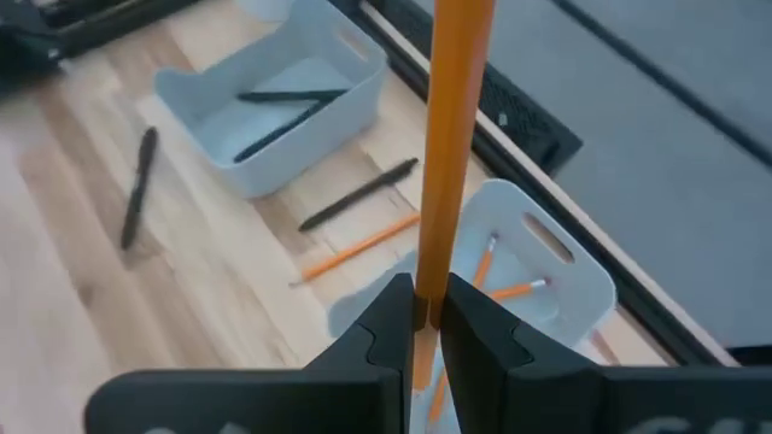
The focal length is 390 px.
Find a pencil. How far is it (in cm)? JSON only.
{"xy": [317, 270], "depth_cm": 37.3}
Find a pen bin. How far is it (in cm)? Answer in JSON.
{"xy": [317, 56], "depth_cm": 46.9}
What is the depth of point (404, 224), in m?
0.39
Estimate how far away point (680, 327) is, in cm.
35.3
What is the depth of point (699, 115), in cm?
153.4
